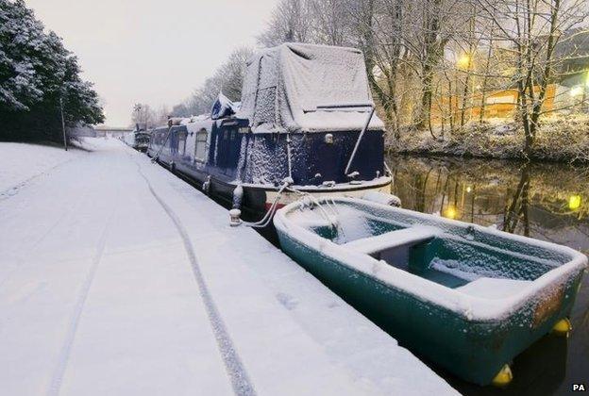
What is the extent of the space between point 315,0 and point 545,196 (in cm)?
2707

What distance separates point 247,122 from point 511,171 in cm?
1324

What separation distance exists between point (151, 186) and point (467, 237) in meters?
9.98

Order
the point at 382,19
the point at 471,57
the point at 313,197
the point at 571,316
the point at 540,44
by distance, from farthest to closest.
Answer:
the point at 382,19 → the point at 471,57 → the point at 540,44 → the point at 313,197 → the point at 571,316

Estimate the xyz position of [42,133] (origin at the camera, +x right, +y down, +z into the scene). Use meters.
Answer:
(-20.74, -5.33, 29.61)

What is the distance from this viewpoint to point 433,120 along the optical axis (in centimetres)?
2861

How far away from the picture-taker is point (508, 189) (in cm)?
1202

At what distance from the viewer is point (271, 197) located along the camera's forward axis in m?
6.68

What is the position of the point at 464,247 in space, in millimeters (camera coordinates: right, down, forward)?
(2087, 607, 4398)

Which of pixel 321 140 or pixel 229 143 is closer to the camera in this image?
pixel 321 140

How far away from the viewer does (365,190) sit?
6.87 metres

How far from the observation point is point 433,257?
4723 millimetres

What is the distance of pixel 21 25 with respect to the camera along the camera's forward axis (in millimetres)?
23484

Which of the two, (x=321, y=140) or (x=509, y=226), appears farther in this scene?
(x=509, y=226)

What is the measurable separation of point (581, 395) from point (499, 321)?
51.0 inches

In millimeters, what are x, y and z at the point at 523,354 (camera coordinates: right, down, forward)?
(2186, 1492, 3430)

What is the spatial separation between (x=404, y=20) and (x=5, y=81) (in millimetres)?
24910

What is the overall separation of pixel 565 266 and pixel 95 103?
3605cm

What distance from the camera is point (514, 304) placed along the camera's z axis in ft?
8.66

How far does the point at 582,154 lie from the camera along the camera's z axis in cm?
1578

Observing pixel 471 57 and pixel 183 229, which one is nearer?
pixel 183 229

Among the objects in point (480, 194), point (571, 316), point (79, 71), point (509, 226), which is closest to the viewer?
point (571, 316)

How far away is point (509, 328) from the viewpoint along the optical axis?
8.72ft
